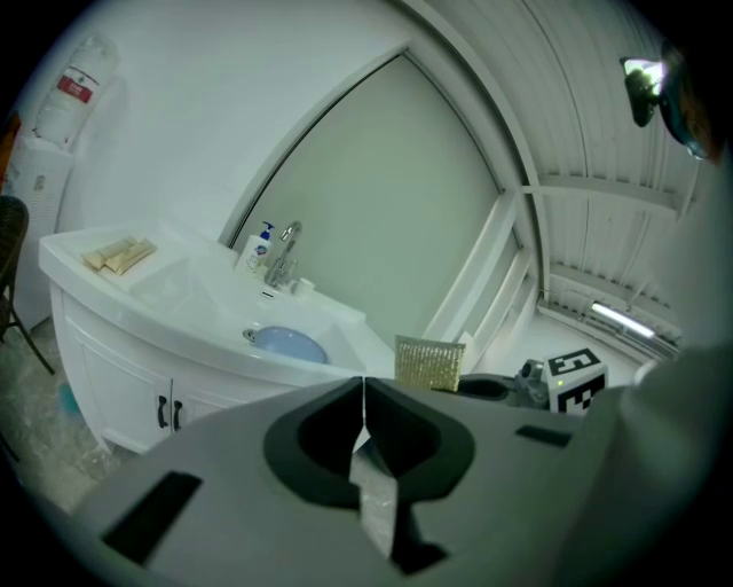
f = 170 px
point <502, 391> distance from lens = 0.159 m
3D dist point <493, 392> to point <229, 167> = 0.908 m
range to point <470, 391> = 0.181 m
point <229, 167> or point <388, 300> in front = point <229, 167>
point <493, 392> distance from viewpoint = 0.168 m
point <289, 331> z-depth = 0.602 m
depth to point <430, 362> = 0.190 m
